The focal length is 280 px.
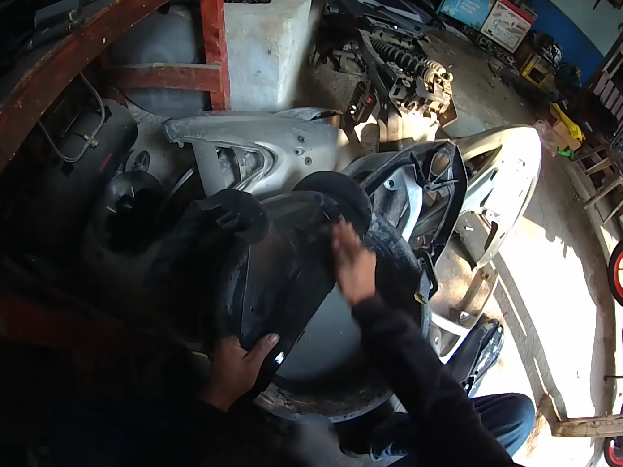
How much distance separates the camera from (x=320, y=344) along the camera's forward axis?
61.3 cm

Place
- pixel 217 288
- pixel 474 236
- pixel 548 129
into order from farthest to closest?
pixel 548 129, pixel 474 236, pixel 217 288

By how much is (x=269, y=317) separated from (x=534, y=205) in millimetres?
1410

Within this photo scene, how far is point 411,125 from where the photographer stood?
2.161ft

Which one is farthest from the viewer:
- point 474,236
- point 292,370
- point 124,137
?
point 474,236

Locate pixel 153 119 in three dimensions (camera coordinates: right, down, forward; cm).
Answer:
(-60.9, -44.7, 87.6)

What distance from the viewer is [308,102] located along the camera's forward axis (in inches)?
40.59

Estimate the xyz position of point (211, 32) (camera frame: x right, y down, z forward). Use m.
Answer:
(-0.252, -0.521, 0.540)

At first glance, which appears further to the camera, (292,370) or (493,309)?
(493,309)

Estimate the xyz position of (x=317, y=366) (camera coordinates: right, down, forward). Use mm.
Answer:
(16, 298, 568)

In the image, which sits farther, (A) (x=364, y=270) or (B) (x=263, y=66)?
(B) (x=263, y=66)

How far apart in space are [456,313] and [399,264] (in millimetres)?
378

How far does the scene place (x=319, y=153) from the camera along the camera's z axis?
0.736 meters

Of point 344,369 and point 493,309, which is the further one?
point 493,309

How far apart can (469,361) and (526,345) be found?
0.421 m

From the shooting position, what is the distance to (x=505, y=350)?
0.784m

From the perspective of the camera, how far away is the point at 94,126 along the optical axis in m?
0.535

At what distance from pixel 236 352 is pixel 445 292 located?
77.0cm

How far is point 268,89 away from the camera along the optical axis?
781mm

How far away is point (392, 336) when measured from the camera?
0.361 metres

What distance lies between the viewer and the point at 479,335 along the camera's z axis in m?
0.736

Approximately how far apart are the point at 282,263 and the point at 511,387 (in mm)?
1031

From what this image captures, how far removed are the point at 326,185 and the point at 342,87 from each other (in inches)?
30.39
